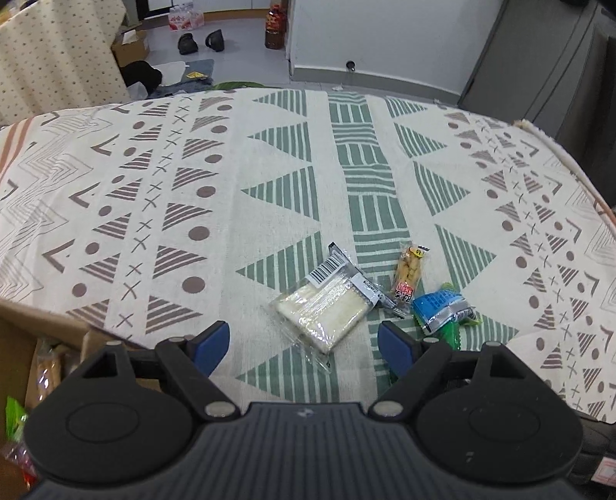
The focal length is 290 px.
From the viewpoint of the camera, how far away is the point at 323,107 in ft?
1.133

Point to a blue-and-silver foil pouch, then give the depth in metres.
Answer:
(442, 309), 0.200 metres

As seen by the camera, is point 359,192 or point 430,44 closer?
point 359,192

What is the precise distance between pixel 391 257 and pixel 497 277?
0.398 feet

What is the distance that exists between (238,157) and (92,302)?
20.5cm

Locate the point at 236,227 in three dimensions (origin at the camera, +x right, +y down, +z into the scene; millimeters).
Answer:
(-59, -25, 245)

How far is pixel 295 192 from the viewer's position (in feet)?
0.888

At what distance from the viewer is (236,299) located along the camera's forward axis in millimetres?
213

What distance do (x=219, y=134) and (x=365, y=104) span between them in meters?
0.205

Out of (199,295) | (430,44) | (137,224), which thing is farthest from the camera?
(430,44)

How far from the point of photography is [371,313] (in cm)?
21.9

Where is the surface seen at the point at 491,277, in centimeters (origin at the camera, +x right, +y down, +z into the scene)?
(18.8, 2.1, 24.2)

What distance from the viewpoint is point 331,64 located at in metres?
1.169

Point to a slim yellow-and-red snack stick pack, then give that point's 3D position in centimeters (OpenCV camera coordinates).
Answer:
(410,274), at (8.7, 1.5, 22.3)

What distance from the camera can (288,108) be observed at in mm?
339

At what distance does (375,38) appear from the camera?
1.026m

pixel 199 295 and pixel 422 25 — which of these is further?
pixel 422 25

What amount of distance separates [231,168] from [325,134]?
0.392 ft

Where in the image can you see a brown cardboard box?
(23, 346)

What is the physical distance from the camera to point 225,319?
204 mm

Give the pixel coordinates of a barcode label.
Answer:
[327,269]
